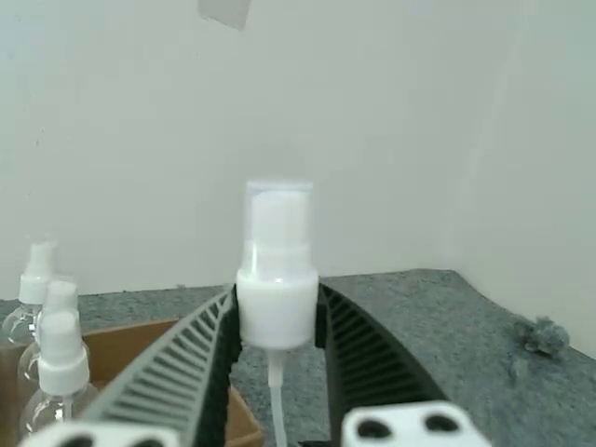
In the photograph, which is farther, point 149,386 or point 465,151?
point 465,151

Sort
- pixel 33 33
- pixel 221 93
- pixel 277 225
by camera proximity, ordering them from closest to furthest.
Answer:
pixel 277 225 → pixel 33 33 → pixel 221 93

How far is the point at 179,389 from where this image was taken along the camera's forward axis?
82 mm

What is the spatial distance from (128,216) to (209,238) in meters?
0.12

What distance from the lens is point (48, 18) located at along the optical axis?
1.462ft

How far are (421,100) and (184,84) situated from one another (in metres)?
0.38

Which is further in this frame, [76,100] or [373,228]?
[373,228]

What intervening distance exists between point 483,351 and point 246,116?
1.564ft

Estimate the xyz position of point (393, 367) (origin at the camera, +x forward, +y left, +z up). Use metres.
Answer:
(0.089, -0.020, -0.030)

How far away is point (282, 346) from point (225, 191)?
50.3 cm

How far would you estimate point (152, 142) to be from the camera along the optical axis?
0.54 m

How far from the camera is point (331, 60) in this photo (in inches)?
23.46

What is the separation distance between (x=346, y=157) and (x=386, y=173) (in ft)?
0.29

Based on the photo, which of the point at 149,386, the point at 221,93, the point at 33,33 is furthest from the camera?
the point at 221,93

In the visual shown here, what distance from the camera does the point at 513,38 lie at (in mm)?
725

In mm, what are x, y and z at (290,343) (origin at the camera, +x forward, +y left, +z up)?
(124, 2, -34)

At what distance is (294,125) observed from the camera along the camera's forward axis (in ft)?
2.00

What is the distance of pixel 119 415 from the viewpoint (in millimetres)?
74

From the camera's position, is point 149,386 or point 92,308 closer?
point 149,386

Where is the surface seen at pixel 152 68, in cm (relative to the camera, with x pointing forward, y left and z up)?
(50.5, 17.3, 19.0)

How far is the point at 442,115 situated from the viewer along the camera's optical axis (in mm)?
723

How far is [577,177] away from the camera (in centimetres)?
68.0
